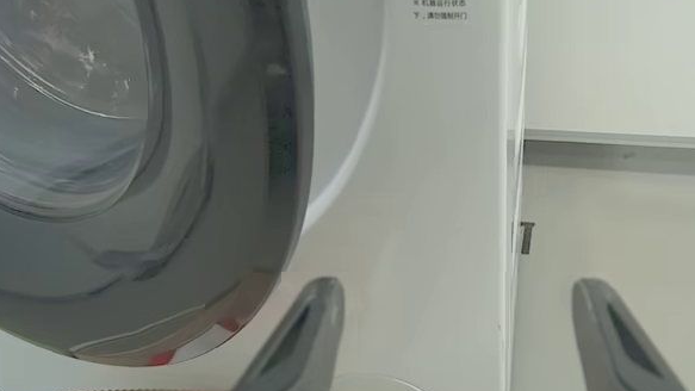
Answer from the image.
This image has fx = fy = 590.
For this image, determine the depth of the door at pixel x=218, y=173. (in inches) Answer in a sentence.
The distance from the camera to the door at pixel x=218, y=173 is 10.7 in.

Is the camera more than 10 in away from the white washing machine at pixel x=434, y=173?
Yep

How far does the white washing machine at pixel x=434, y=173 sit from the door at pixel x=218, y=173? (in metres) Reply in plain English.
Straight-line distance, the door at pixel x=218, y=173 to the white washing machine at pixel x=434, y=173: 0.130 m.

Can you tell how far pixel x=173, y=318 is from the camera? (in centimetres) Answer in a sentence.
From the lens, pixel x=173, y=318 is about 34.2 cm away.

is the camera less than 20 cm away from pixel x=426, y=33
Nope

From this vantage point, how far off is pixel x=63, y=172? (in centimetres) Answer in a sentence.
In this image, the depth of pixel x=63, y=172 is roughly 43.5 cm.

